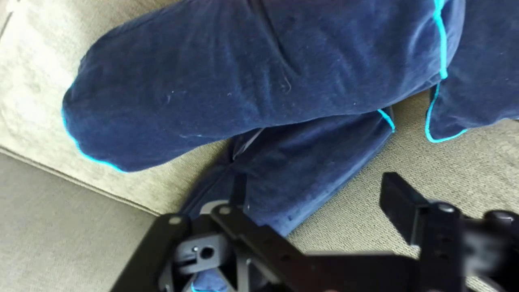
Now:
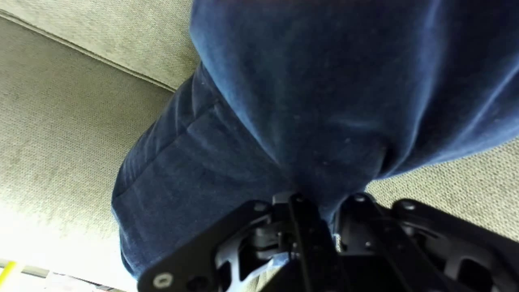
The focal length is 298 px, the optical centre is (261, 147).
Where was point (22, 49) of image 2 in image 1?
[4, 179]
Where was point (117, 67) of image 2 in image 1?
[100, 192]
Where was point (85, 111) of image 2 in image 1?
[63, 243]
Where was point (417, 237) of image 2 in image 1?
on the gripper
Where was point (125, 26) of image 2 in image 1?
hidden
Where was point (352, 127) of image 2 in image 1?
out of view
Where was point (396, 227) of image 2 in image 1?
on the gripper
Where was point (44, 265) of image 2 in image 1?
out of view
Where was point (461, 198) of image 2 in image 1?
out of view
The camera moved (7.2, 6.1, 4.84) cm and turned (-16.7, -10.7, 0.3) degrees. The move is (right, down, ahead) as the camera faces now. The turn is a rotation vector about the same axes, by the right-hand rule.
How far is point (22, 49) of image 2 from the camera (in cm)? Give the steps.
Same point in image 1: (4, 179)
Lens distortion: small
With the camera's turn undone = (4, 179) rotated by (16.7, 10.7, -0.3) degrees = (86, 94)
Shift in x = 86 - 22 = 64 px
Pixels from centre = 86 - 261 = -175 px
Depth = (focal length * move right - pixels from centre * move ahead) / shift = (298 * 7.2 - (-175) * 4.84) / 64 = (2145.6 - (-847)) / 64 = 2992.6 / 64 = 46.8 cm
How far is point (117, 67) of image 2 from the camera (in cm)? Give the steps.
Same point in image 1: (100, 192)
Lens distortion: small
With the camera's turn undone = (100, 192) rotated by (16.7, 10.7, -0.3) degrees = (166, 105)
Shift in x = 166 - 117 = 49 px
Pixels from centre = 166 - 261 = -95 px
Depth = (focal length * move right - pixels from centre * move ahead) / shift = (298 * 7.2 - (-95) * 4.84) / 49 = (2145.6 - (-459.8)) / 49 = 2605.4 / 49 = 53.2 cm
